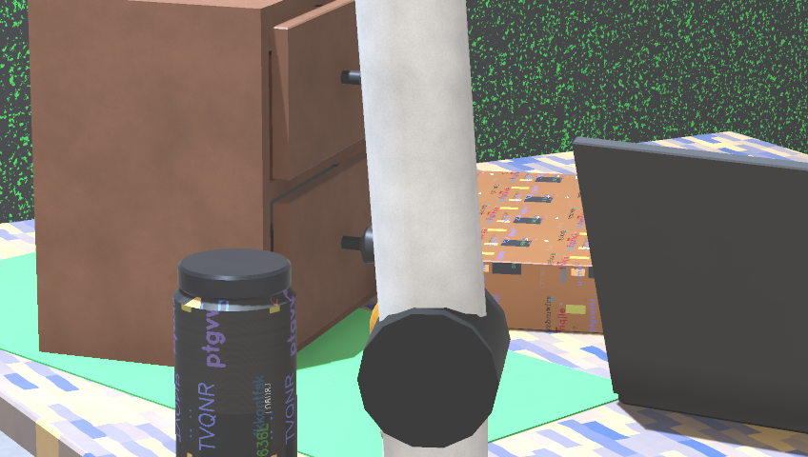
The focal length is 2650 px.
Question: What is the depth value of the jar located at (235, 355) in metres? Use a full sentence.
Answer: The jar located at (235, 355) is at a depth of 1.56 m.

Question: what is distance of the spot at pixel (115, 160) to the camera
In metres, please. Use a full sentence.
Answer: The z-distance from the camera to the spot at pixel (115, 160) is 1.83 m.

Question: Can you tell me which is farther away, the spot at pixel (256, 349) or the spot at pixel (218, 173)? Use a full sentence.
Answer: Of the spot at pixel (256, 349) and the spot at pixel (218, 173), the more remote from the camera is the spot at pixel (218, 173).

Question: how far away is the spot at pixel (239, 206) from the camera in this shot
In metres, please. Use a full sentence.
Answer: From the viewpoint of this photo, the spot at pixel (239, 206) is 1.80 m away.

